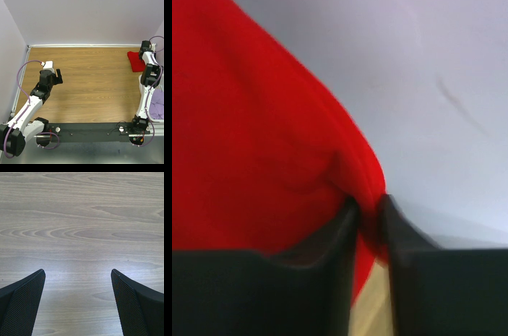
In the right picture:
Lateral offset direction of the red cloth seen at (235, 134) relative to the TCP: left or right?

left

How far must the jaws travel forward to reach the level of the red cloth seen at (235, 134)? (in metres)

0.017

